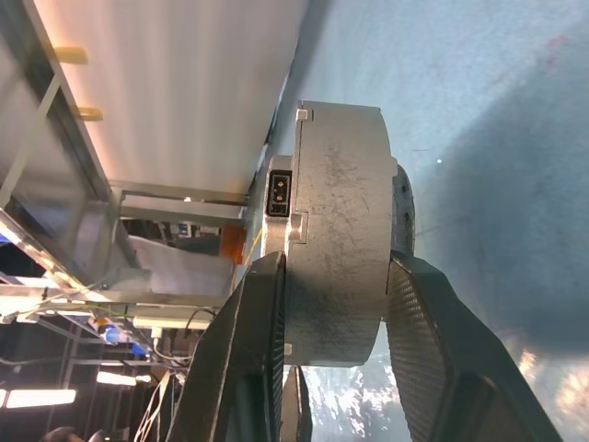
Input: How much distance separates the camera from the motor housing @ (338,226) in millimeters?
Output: 90 mm
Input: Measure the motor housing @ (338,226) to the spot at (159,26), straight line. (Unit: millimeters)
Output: 670 mm
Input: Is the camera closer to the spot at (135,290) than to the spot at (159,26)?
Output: no
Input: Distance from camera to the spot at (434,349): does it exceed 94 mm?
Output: no
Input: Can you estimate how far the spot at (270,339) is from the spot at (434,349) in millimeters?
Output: 29 mm
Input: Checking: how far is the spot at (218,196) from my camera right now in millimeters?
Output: 1048 mm
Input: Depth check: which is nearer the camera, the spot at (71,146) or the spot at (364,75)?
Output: the spot at (364,75)
